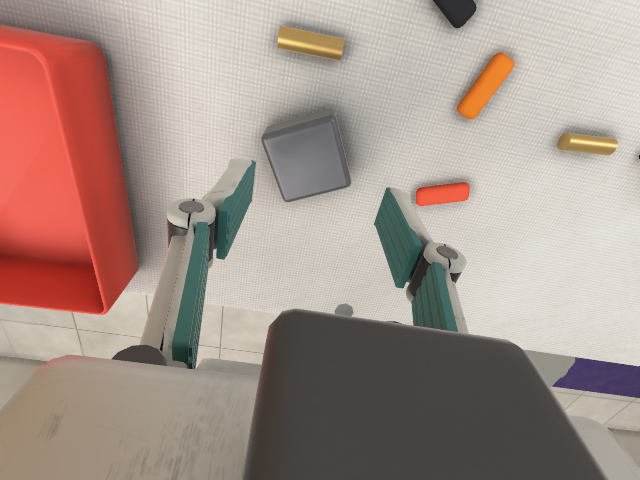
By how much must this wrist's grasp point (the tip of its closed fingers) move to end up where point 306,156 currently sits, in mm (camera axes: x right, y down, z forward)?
(-8, -37, 43)

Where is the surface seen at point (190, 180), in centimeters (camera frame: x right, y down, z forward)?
(-9.8, -4.5, 25.2)

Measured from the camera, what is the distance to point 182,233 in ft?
0.39

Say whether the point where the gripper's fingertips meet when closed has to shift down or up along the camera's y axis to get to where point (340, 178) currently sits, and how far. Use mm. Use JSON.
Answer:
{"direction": "up", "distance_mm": 25}

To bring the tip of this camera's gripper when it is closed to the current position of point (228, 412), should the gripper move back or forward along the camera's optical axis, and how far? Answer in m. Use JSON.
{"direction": "back", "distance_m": 0.125}

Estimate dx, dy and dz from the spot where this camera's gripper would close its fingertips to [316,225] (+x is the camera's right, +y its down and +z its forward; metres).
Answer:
(-0.002, 0.005, 0.102)

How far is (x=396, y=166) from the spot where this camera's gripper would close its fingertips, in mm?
101

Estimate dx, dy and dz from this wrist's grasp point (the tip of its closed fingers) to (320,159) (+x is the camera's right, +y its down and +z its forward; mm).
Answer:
(1, -36, 44)

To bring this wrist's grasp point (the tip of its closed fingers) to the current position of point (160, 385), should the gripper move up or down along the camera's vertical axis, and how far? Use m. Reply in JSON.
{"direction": "down", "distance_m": 0.038}

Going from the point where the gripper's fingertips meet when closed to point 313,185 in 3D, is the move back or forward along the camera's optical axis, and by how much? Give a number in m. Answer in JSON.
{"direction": "forward", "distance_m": 0.054}

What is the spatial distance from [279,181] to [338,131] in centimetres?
5.1

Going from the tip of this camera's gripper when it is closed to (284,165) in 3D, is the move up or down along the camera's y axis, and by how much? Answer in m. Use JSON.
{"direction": "up", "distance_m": 0.032}

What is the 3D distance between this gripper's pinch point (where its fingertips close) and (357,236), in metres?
0.11

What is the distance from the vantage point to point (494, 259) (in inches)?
11.55

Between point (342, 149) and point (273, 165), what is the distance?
0.152 ft

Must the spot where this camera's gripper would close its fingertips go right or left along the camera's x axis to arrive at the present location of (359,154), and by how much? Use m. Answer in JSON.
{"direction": "right", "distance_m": 0.030}

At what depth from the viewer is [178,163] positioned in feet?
0.80

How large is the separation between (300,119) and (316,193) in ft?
0.16

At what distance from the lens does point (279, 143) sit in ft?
0.69

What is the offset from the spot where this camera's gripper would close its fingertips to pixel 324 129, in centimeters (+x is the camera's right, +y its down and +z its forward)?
(0.4, -5.2, 3.4)
